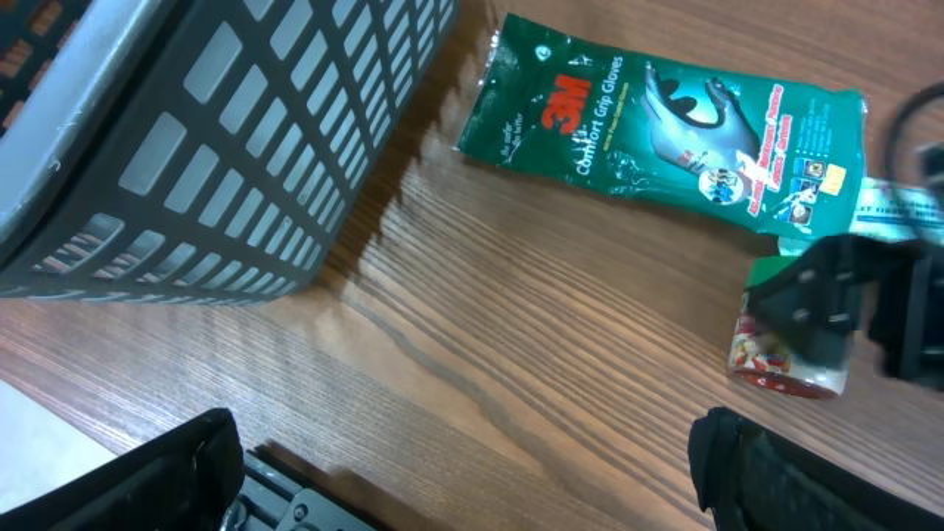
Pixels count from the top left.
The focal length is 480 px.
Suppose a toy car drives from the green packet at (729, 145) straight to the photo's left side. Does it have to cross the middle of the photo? yes
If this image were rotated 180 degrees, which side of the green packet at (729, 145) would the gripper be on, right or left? right
